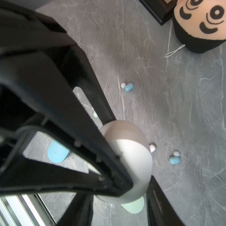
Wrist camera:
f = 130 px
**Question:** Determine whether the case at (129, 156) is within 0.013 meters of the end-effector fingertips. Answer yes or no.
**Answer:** No

